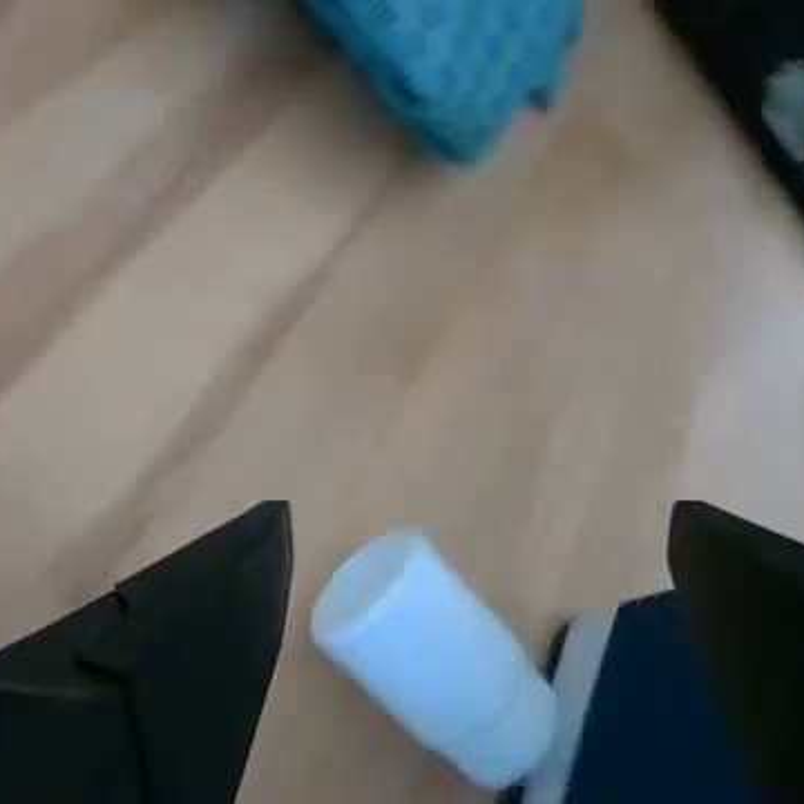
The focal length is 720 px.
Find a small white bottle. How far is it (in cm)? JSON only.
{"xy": [427, 657], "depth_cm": 18.9}
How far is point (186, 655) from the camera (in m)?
0.069
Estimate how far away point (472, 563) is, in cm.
24.1
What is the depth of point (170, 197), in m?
0.208
